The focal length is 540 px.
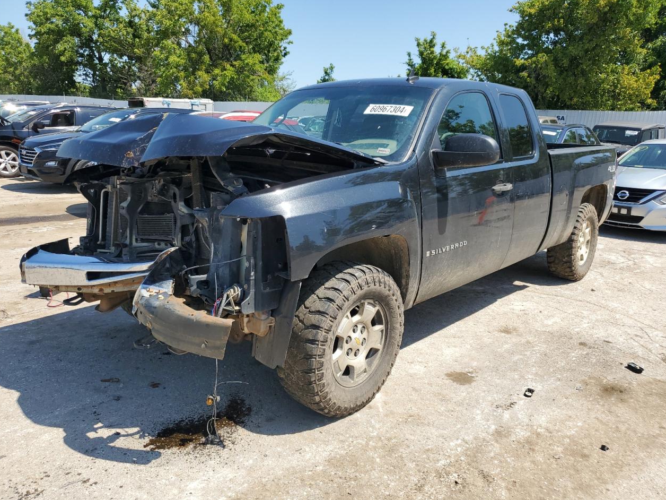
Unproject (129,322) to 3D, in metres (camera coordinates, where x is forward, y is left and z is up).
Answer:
(4.76, 1.79, -0.64)

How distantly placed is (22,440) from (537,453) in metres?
2.91

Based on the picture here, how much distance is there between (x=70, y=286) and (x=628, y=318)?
16.1 ft

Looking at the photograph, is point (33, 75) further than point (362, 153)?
Yes

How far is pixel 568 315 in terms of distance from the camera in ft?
17.4

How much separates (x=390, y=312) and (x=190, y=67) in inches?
1385

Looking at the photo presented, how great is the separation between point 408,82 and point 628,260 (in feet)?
17.1

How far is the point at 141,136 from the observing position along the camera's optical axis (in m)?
3.44

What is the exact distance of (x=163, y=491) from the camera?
2.64 metres

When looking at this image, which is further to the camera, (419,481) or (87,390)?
(87,390)

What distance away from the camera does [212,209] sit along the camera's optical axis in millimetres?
3143

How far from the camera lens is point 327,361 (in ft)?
9.98

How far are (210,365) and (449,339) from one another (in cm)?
201

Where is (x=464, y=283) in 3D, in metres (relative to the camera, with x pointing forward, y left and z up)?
(4.37, -1.06, -0.27)

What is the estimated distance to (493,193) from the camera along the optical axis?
4.20 m

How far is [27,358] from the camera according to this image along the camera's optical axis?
402cm

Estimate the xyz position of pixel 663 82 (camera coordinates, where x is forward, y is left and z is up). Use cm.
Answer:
(2993, -1828, 928)

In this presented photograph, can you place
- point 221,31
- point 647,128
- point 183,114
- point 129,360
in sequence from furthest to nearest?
point 221,31, point 647,128, point 129,360, point 183,114

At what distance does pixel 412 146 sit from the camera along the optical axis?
3622 millimetres

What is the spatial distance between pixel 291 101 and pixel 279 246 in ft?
7.10

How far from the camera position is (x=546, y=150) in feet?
16.6

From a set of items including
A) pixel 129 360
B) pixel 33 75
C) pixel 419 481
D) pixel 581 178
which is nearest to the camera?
pixel 419 481

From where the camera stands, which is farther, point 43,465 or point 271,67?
point 271,67
